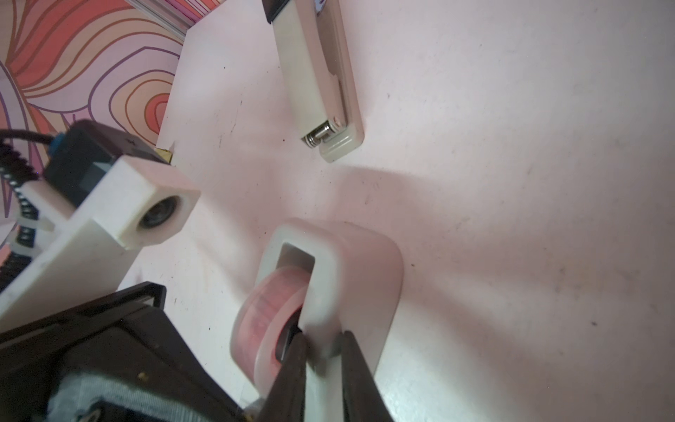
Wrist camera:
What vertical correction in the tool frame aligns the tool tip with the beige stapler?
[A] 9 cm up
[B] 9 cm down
[A]
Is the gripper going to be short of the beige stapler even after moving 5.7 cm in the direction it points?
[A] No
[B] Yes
[B]
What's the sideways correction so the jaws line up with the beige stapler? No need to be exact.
1 cm to the left
